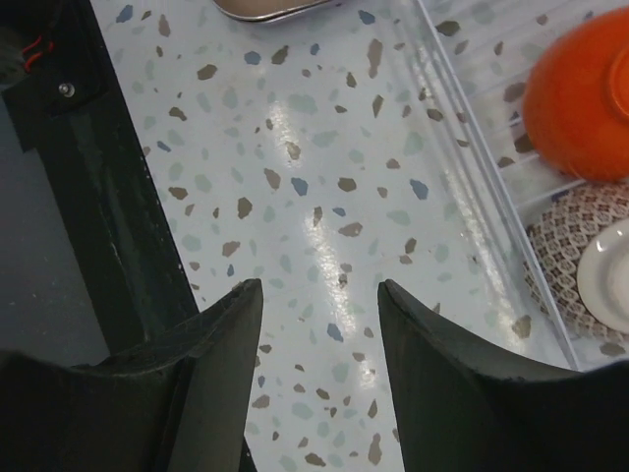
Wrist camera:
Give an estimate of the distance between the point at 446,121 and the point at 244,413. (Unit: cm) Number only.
27.4
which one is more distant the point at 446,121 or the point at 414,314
point at 446,121
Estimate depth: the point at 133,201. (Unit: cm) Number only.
37.9
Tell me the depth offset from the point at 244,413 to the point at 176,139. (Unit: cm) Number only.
24.3
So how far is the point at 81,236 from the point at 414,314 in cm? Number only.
39.6
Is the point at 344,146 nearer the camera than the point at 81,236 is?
yes
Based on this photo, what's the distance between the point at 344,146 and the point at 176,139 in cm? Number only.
16.2
